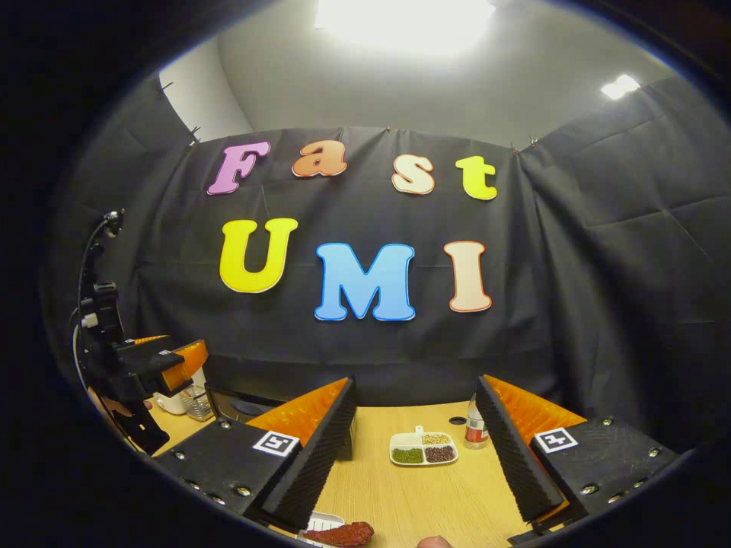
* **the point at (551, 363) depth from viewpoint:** 70.9 centimeters
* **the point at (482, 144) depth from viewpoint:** 101.8 centimeters
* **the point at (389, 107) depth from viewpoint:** 157.2 centimeters
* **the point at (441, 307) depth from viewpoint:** 80.0 centimeters
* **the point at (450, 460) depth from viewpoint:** 35.8 centimeters
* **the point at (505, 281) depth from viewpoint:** 80.9 centimeters
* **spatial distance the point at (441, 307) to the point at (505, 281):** 28.5 centimeters
